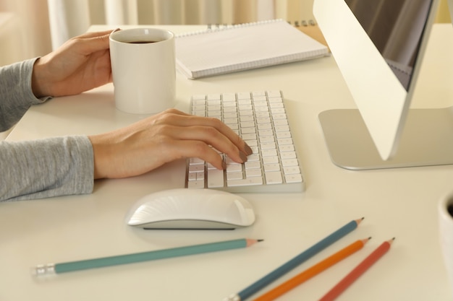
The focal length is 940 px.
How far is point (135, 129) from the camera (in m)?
0.94
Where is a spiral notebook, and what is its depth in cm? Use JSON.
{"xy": [243, 48], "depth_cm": 124.8}
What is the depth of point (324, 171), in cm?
92.3
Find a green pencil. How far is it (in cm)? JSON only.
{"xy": [142, 258], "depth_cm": 78.8}
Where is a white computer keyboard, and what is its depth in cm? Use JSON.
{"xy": [257, 136], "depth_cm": 98.1}
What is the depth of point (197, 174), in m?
0.91
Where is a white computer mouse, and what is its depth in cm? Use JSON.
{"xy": [191, 210], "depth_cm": 81.9}
